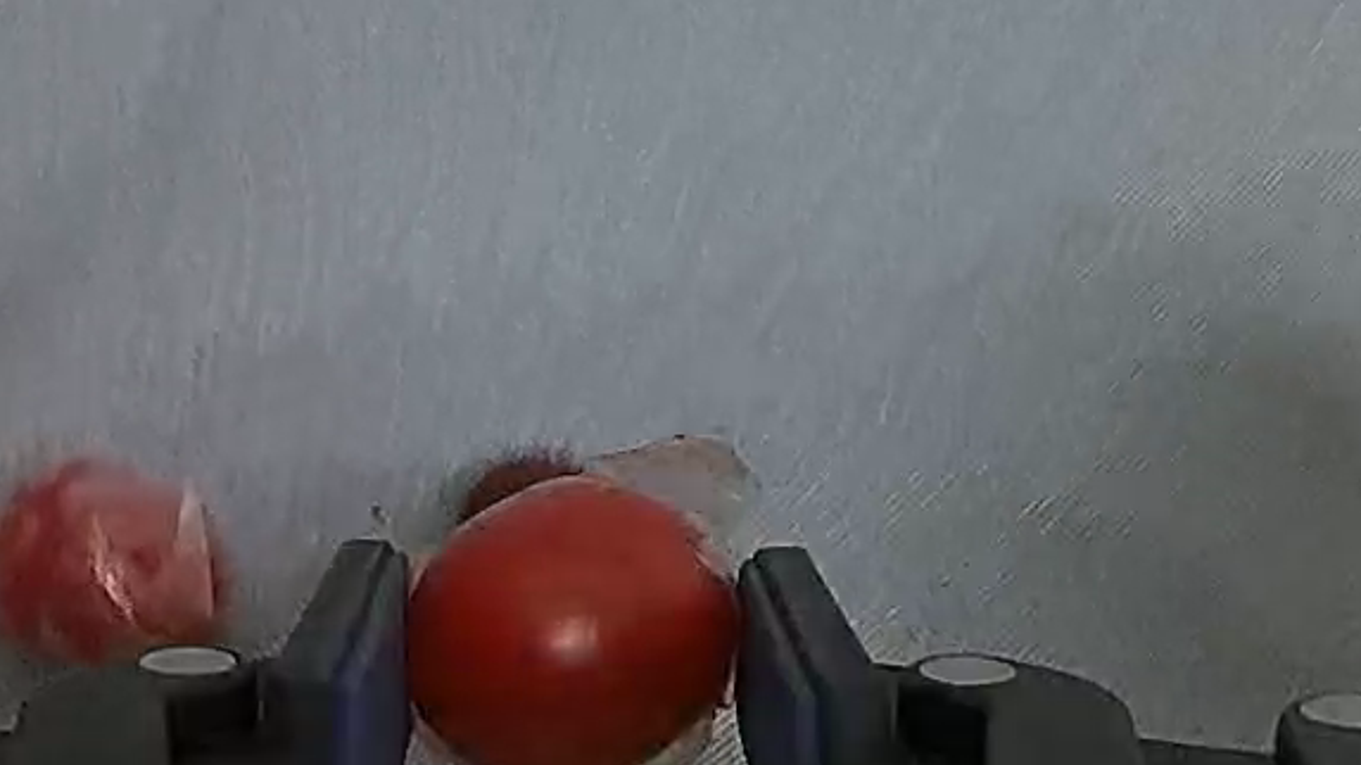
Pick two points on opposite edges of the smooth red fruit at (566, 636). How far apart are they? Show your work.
Real size ≈ 2.5 cm
Edge pixels: (482, 514), (652, 760)
Size in pixels = √((652 - 482)² + (760 - 514)²) = 299 px
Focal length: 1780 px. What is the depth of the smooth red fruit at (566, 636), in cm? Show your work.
Distance from the camera = focal length × real size / size in pixels = 1780 × 2.5 / 299 = 14.9 cm
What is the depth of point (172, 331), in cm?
25.1
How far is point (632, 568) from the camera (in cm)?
14.2
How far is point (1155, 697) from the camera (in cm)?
22.6
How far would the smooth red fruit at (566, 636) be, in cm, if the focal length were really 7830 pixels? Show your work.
Distance from the camera = focal length × real size / size in pixels = 7830 × 2.5 / 299 = 65.5 cm
